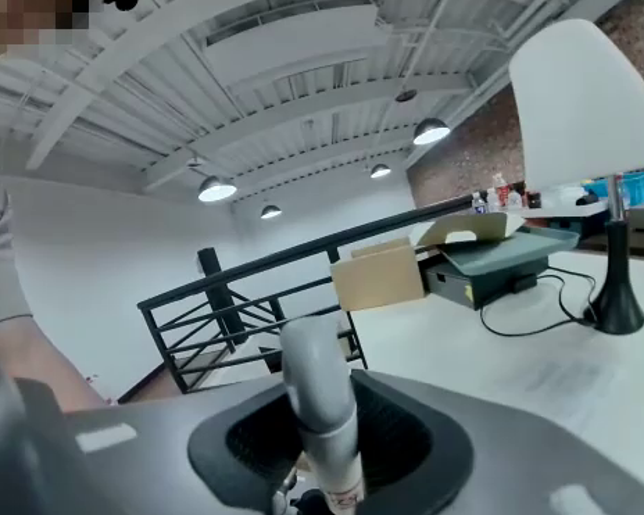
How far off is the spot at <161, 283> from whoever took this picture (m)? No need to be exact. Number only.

2.91

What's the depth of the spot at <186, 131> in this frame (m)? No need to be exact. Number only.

2.43

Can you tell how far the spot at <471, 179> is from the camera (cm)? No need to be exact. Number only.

349

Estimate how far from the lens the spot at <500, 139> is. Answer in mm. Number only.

2437

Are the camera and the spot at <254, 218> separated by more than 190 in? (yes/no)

yes

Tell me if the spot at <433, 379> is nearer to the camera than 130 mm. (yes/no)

no

